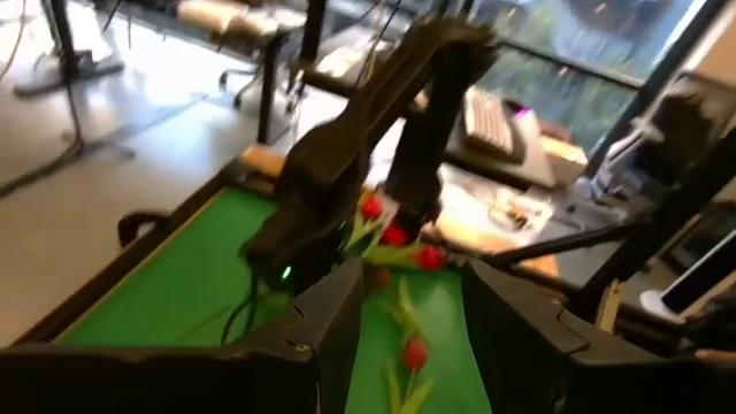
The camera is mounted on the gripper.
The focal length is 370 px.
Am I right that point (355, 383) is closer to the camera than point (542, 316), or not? No.
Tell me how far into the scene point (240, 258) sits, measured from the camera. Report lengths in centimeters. 58.9 centimetres.
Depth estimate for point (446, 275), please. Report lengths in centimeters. 68.9 centimetres.
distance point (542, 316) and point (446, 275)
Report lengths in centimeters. 63.6 centimetres.
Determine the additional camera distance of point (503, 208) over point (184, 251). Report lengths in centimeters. 200.5 centimetres.
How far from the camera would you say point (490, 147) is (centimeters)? 100.1 centimetres.
